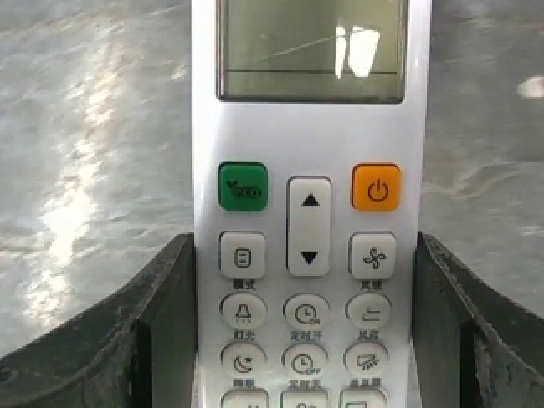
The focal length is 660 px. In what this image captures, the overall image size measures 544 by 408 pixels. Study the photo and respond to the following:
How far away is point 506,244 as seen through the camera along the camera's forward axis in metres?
0.185

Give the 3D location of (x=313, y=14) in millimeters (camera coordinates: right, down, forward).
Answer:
(8, -35, 120)

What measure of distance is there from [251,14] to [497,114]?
0.088 meters

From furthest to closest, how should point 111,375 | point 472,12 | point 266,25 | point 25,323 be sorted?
point 25,323, point 472,12, point 266,25, point 111,375

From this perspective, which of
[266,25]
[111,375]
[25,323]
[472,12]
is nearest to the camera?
[111,375]

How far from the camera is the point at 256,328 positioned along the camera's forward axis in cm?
13.6

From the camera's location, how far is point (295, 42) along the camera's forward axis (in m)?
0.122

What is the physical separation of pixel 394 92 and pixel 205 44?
37 millimetres

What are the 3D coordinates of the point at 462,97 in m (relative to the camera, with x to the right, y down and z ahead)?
(0.053, -0.030, 0.178)

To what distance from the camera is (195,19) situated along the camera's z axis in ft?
0.408

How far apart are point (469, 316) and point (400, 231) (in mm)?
40

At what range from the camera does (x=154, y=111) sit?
0.598 ft

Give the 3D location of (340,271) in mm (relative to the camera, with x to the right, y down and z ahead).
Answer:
(14, 14, 133)

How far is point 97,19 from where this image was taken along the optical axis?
178 mm

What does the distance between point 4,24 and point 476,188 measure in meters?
0.138

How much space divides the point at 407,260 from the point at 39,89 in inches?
4.44

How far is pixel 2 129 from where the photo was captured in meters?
0.185

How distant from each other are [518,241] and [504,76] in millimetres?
47

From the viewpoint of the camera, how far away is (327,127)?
0.411 ft

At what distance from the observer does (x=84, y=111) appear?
0.601 feet

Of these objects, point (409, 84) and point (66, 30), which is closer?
point (409, 84)

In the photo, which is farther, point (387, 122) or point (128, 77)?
point (128, 77)
